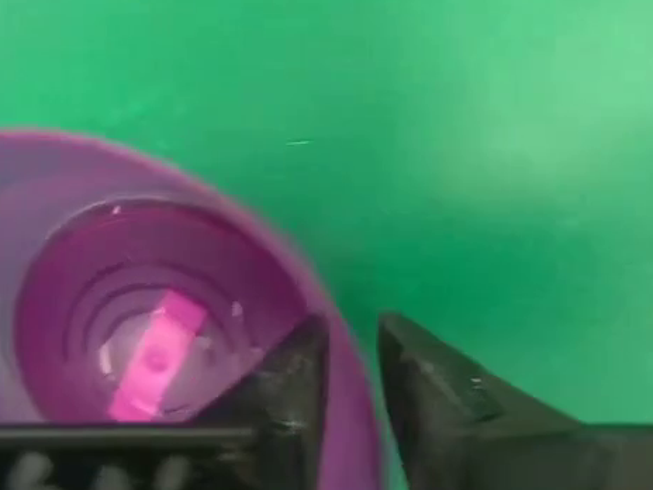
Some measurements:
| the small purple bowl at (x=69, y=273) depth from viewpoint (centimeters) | 11.9 |
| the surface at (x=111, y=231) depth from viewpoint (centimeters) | 11.5 |
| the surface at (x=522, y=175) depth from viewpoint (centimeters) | 11.5 |
